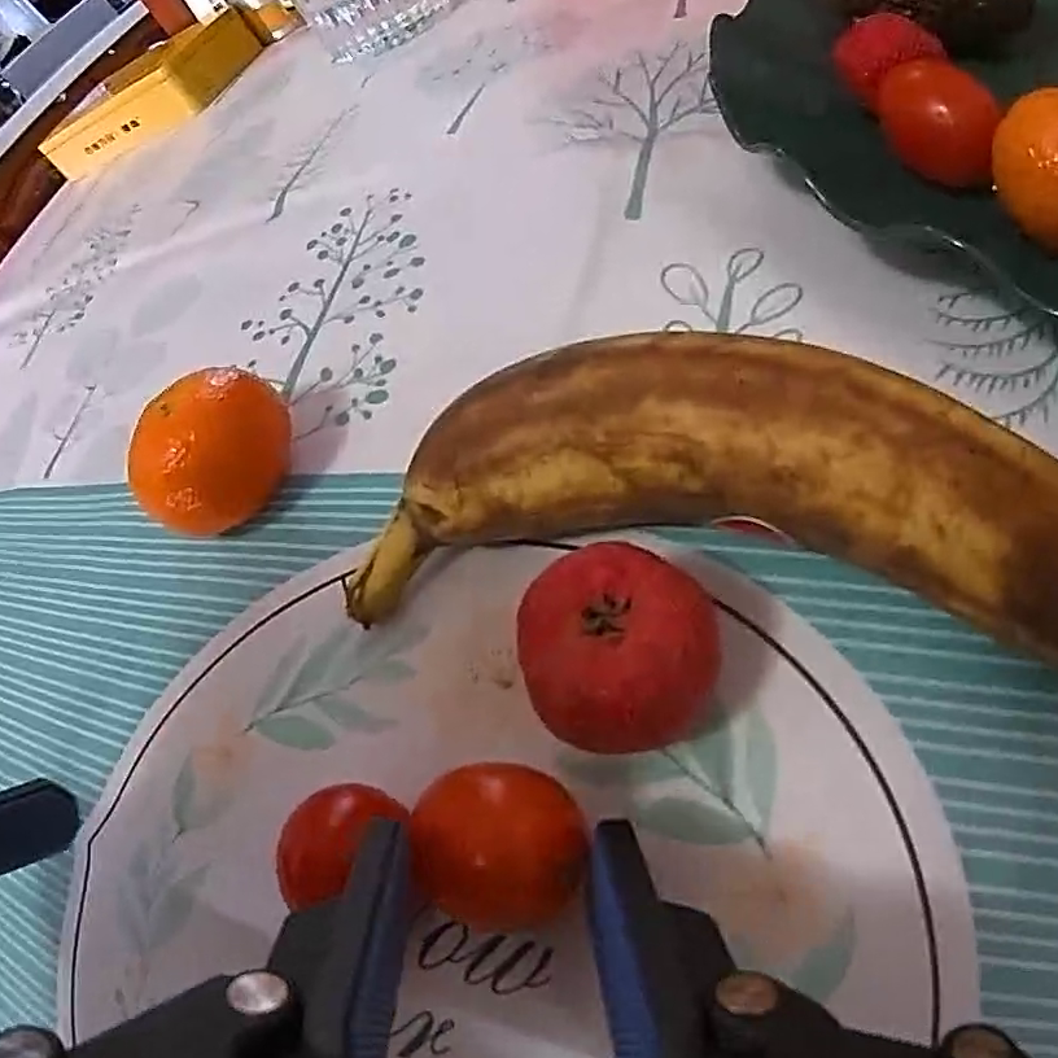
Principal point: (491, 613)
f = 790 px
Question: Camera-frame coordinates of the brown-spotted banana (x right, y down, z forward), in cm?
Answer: [4.5, -2.6, 11.8]

